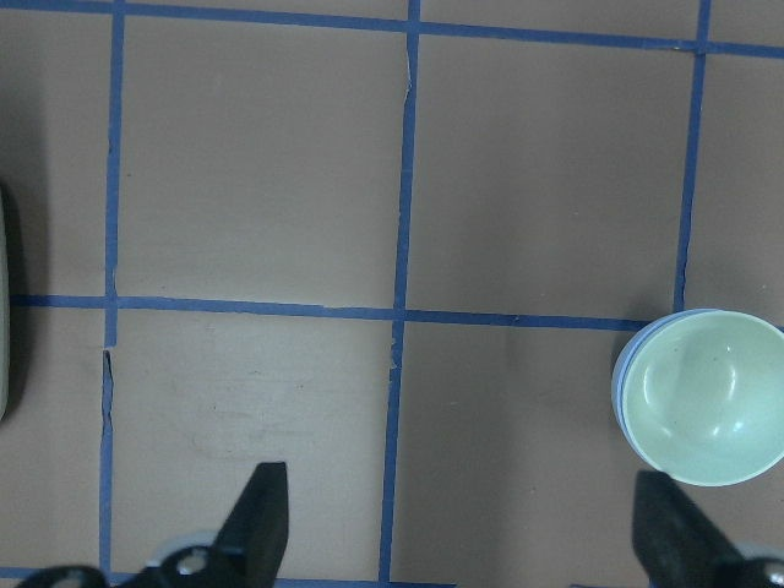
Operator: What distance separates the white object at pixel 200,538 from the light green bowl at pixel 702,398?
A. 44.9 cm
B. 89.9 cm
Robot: A. 44.9 cm
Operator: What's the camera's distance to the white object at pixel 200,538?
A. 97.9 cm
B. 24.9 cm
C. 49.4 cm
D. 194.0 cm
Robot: C. 49.4 cm
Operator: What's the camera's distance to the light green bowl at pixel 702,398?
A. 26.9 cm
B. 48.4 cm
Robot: B. 48.4 cm
